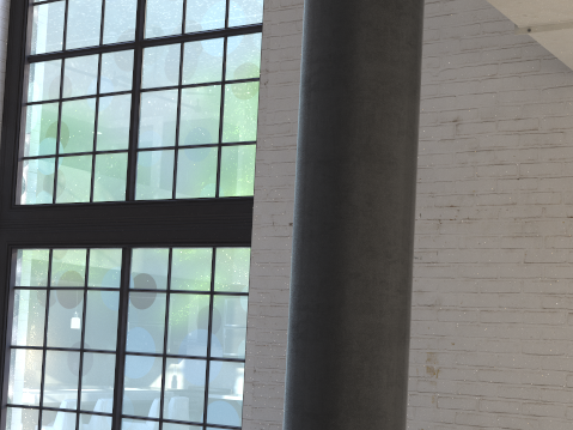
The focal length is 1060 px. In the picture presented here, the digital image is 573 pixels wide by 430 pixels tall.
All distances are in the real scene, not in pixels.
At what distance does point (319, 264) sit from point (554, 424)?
5.47 feet

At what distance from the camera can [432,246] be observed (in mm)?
5678

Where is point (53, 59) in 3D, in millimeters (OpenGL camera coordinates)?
(-1697, 1127, -7842)

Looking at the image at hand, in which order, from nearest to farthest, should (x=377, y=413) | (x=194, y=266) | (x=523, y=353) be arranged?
(x=377, y=413)
(x=523, y=353)
(x=194, y=266)

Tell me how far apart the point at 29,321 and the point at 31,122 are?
1.46 meters

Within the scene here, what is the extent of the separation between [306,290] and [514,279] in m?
1.48

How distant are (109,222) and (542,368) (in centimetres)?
328

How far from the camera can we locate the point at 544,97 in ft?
17.9

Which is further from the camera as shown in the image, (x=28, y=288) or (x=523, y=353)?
(x=28, y=288)

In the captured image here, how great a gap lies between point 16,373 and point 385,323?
4134 millimetres

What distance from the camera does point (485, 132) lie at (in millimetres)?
5602

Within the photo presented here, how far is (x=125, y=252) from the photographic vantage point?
7.21 metres

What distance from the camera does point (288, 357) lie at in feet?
14.7

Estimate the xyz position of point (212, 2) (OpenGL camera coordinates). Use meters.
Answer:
(-0.49, 1.39, -7.12)

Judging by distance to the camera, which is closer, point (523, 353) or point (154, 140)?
point (523, 353)

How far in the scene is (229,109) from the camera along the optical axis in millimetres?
6930

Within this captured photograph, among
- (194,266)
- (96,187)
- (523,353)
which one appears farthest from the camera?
(96,187)

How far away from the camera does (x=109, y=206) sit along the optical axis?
23.9ft

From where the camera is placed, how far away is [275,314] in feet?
20.2

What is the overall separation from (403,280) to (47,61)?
434 centimetres

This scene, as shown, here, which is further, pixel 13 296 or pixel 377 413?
pixel 13 296

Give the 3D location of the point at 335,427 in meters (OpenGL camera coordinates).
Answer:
(0.20, -0.86, -4.26)

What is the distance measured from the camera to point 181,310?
6.93m
